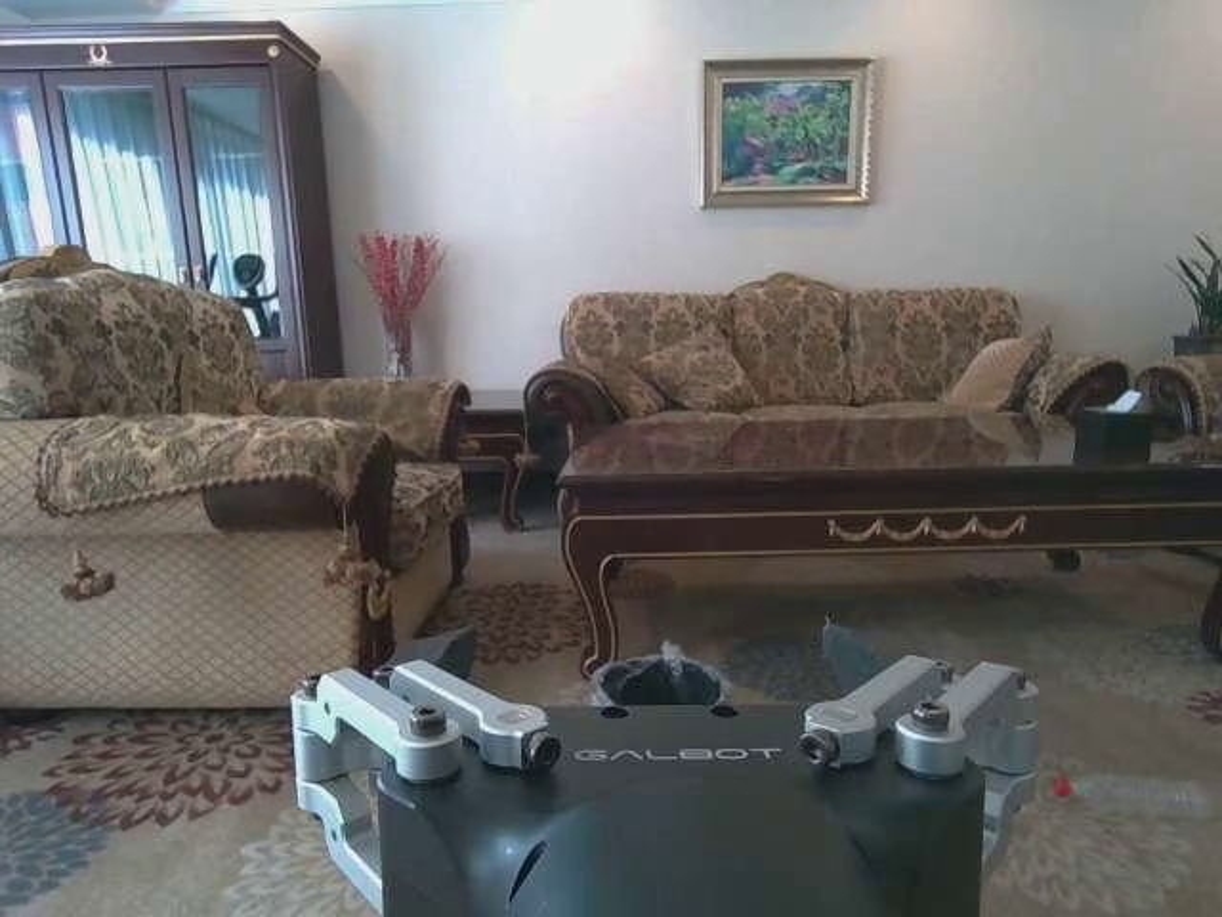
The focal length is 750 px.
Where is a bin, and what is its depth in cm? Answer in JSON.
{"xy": [661, 682], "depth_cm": 132.0}
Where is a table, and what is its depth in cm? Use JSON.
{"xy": [877, 478], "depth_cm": 166.7}
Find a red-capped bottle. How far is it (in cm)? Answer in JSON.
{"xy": [1110, 786], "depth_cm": 131.2}
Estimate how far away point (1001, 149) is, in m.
3.476
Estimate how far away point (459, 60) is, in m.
3.441
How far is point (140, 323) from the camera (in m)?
1.781
